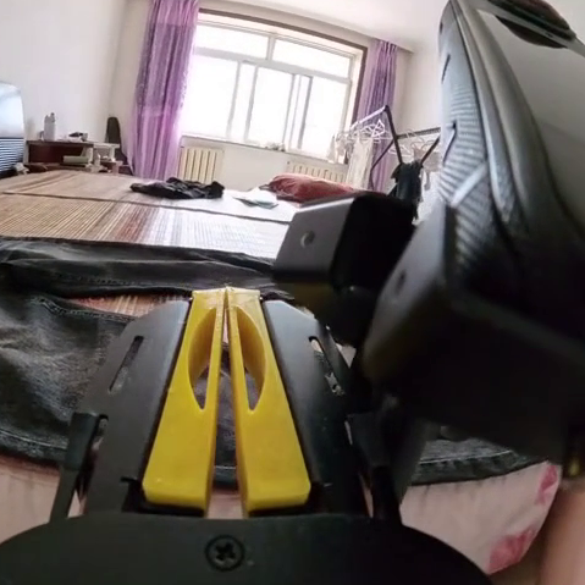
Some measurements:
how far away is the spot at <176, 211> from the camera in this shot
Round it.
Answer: 1.30 m
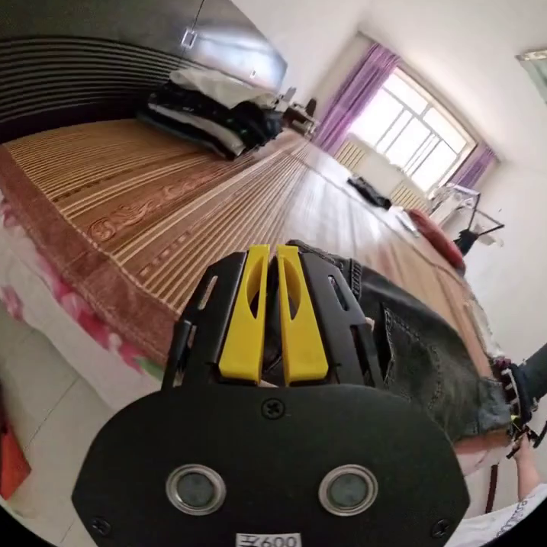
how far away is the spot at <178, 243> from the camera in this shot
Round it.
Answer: 0.37 m
